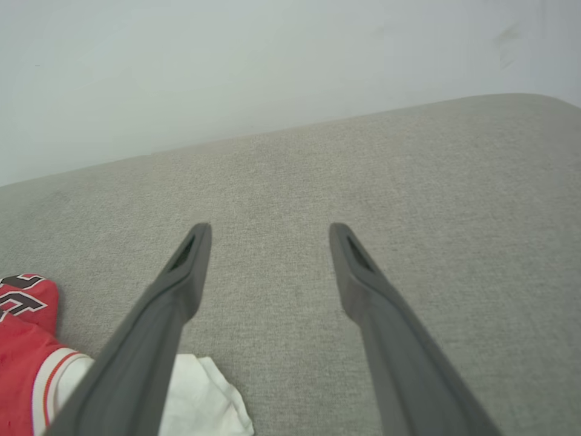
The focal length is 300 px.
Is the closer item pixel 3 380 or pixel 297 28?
pixel 3 380

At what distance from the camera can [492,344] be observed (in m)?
0.179

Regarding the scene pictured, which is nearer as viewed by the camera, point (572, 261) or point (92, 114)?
point (572, 261)

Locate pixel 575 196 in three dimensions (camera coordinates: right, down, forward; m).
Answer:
(0.235, -0.018, 0.251)

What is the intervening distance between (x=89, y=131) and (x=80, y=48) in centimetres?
17.5

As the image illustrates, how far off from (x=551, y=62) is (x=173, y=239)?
71.5 centimetres

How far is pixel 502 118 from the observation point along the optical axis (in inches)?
14.14

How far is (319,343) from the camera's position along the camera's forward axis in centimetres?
19.3

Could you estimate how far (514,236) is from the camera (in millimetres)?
231

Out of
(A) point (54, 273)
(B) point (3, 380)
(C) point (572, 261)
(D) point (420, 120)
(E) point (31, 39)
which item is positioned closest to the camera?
(B) point (3, 380)

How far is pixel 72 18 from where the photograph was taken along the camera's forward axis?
480 mm

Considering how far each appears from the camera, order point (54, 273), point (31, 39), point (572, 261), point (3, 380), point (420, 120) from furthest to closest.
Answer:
point (31, 39) > point (420, 120) > point (54, 273) > point (572, 261) > point (3, 380)

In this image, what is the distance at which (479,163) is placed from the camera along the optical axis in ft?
0.975

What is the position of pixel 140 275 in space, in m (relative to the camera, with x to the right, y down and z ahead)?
(-0.135, 0.051, 0.255)

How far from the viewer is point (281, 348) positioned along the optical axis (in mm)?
193

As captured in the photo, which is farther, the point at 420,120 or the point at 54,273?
the point at 420,120

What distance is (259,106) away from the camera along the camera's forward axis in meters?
0.596

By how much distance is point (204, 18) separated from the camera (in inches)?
19.31

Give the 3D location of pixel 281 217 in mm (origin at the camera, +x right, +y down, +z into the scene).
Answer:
(-9, -1, 280)

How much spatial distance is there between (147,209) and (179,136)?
36.0cm

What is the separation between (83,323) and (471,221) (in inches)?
12.91

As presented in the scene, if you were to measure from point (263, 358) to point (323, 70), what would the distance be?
0.522 meters

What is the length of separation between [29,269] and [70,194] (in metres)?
0.150
